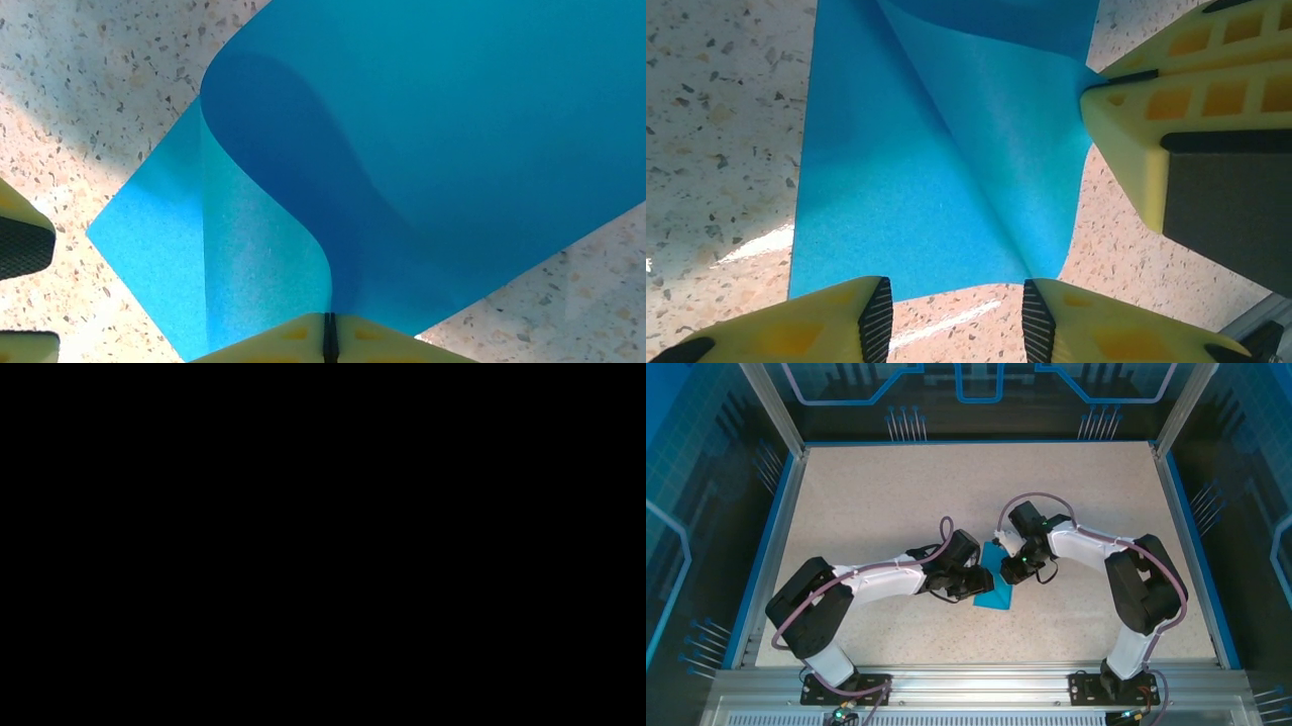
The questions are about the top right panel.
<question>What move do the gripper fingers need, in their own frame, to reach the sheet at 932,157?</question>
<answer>0.8 cm left, 1.1 cm up, 4.6 cm forward</answer>
